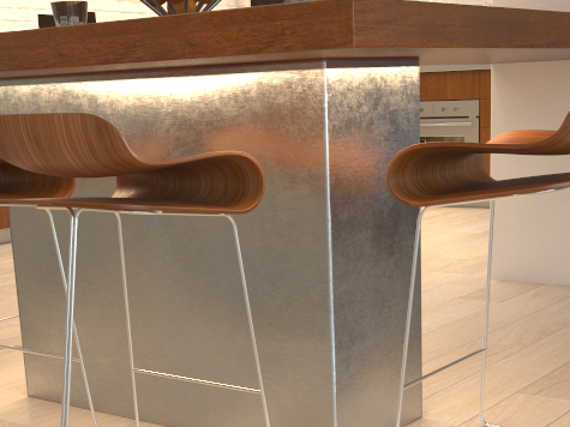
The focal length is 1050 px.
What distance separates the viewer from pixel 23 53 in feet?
6.68

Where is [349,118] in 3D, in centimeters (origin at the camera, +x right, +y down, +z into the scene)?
(13, -19, 219)

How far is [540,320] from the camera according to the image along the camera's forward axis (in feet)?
11.4

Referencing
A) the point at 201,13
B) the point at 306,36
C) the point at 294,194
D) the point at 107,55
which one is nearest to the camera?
the point at 306,36

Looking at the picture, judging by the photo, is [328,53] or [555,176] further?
[555,176]

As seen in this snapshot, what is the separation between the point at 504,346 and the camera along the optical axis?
10.4 ft

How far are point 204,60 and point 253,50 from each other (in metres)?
0.24

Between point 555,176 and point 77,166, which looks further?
point 555,176

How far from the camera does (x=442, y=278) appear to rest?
4.31 meters

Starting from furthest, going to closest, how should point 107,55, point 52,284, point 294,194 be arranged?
point 52,284 > point 294,194 > point 107,55

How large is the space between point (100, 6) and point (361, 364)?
5.40m

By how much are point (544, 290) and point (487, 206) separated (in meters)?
2.70

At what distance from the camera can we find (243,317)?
7.61 feet

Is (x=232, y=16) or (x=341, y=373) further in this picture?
(x=341, y=373)

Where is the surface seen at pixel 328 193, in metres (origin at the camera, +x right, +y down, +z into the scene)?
(0.09, -0.04, 2.14)

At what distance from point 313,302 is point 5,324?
192 centimetres

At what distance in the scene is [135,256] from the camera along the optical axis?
8.20ft

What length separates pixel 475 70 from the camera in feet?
21.5

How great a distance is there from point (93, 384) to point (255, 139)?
838 mm

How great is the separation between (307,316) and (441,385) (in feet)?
2.34

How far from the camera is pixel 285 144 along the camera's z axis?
2.19 m

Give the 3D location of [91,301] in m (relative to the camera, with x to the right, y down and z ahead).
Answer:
(-0.48, 0.22, 2.61)

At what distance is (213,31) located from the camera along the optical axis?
175 centimetres
